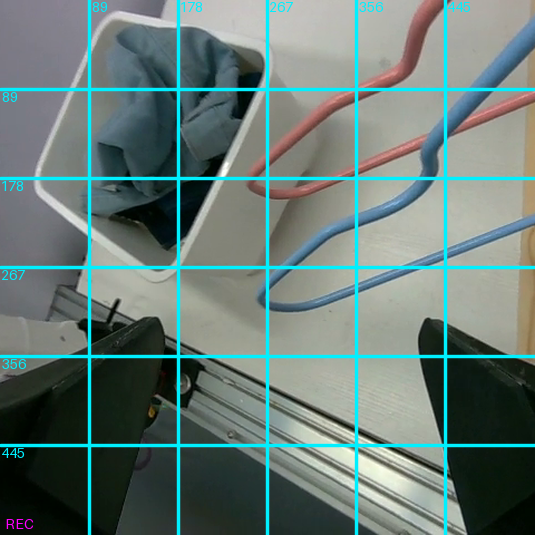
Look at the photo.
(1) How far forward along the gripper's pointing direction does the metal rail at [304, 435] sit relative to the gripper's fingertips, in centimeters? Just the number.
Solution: 10.4
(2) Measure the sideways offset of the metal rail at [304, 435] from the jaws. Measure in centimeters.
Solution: right by 2.0
